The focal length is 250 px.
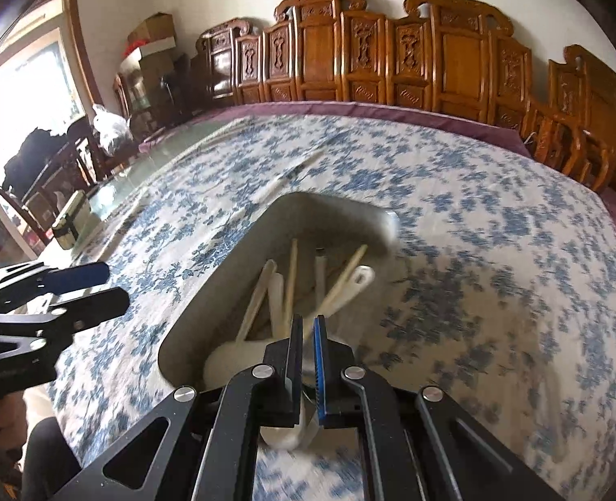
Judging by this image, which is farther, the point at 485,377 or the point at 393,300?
the point at 393,300

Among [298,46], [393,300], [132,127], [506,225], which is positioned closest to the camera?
[393,300]

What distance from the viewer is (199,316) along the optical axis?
0.179 metres

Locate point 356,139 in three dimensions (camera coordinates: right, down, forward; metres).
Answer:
(0.095, -0.217, 0.449)

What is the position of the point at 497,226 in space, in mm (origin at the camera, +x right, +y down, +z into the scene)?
(242, -34, 252)

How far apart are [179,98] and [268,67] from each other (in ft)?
2.247

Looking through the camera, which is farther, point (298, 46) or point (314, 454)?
point (298, 46)

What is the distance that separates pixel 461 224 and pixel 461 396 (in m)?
0.200

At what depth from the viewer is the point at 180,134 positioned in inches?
28.87

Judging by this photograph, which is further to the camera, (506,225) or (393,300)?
(506,225)

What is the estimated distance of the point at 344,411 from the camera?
2.53 inches

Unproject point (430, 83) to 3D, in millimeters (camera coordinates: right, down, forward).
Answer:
(542, -752, 836)

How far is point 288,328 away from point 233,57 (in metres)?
1.703

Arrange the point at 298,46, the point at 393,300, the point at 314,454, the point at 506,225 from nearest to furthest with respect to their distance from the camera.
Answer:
the point at 314,454 → the point at 393,300 → the point at 506,225 → the point at 298,46

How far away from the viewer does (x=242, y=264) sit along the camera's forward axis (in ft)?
0.712

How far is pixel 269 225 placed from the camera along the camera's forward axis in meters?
0.239

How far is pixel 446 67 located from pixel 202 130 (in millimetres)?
1034

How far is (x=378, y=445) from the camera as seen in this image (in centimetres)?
4.7

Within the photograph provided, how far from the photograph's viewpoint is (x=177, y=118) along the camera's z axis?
1.392 meters

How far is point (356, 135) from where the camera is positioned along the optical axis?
0.464m

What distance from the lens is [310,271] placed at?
0.244 meters

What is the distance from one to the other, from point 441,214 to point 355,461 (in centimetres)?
27.8

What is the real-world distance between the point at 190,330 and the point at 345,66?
4.205 feet
